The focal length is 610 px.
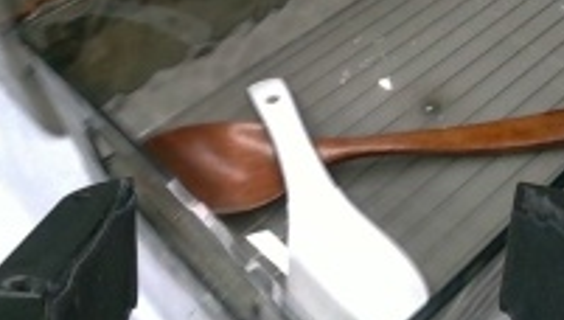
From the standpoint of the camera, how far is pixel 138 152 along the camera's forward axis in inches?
6.13

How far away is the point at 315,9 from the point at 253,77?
0.156ft

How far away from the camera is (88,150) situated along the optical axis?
211 mm

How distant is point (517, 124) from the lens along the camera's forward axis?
241mm

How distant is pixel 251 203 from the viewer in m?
0.221

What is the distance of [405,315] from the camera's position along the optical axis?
0.196 metres

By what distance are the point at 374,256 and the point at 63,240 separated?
0.143 metres

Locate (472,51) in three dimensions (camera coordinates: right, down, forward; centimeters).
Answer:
(8.8, -5.0, 28.5)

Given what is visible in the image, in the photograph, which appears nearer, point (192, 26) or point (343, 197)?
point (343, 197)

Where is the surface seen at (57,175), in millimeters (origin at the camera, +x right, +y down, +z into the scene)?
(-94, 6, 253)

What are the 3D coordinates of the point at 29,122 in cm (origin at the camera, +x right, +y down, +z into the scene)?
(-11.5, -1.7, 27.3)

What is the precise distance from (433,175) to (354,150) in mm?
33

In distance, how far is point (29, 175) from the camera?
0.832 feet

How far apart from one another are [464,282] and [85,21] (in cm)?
17.5

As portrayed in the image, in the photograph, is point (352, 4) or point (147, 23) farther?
point (352, 4)

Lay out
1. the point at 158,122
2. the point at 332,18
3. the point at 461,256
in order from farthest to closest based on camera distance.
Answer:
the point at 332,18, the point at 158,122, the point at 461,256

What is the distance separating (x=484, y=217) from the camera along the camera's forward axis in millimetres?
227

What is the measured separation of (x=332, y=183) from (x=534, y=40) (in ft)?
0.440

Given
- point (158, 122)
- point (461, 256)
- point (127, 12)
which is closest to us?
point (461, 256)

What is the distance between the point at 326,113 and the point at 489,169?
7.0 cm

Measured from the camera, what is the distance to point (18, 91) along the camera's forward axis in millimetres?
256

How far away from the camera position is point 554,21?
0.968 feet

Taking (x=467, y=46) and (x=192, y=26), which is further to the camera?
(x=467, y=46)
